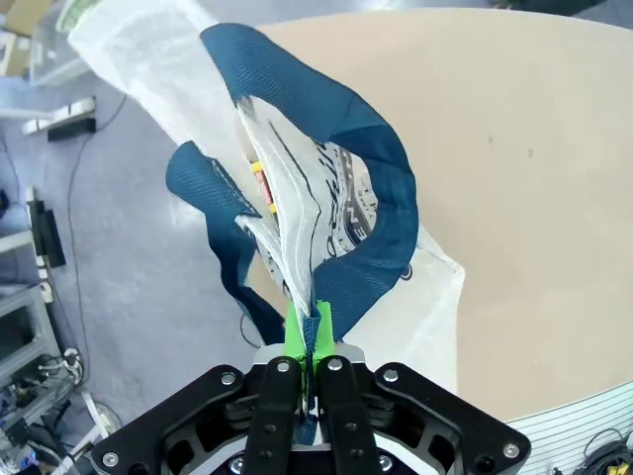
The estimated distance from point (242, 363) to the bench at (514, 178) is 54.7 in.
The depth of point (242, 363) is 59.0 in.
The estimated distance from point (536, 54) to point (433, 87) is 6.1 in.
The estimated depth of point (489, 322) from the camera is 17.1 in.
